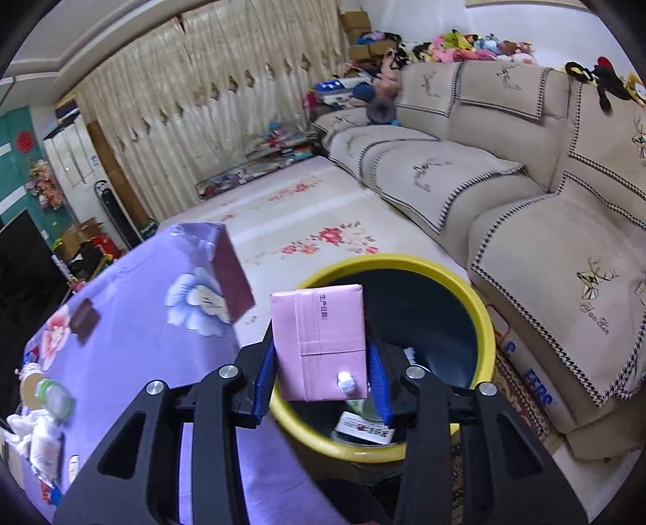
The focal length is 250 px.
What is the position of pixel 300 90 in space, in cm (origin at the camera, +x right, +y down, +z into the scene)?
(-20.3, -185.7, 216.8)

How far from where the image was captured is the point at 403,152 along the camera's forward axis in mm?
1076

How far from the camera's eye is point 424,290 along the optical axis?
0.281 m

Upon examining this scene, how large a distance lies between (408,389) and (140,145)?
3.024 metres

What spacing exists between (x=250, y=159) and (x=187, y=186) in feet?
2.626

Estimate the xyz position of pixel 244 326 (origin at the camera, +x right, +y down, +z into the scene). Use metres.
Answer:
(-0.288, 0.238, 0.900)

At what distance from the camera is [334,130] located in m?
1.719

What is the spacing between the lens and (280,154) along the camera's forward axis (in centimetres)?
228.1

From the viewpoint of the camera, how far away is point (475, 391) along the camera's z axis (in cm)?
6.3

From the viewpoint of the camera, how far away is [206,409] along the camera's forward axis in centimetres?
5.6

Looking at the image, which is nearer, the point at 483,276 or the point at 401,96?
the point at 483,276

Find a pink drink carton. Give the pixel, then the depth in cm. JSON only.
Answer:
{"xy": [319, 343], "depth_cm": 9.7}

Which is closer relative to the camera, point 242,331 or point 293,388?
point 293,388

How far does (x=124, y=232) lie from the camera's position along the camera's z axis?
1.871 metres

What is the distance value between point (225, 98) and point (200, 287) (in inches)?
103.33

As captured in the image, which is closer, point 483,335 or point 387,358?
point 387,358

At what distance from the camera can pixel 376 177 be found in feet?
4.026

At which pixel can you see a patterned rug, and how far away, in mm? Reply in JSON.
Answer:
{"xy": [307, 226], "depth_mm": 1326}

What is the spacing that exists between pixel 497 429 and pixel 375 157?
1.350 metres
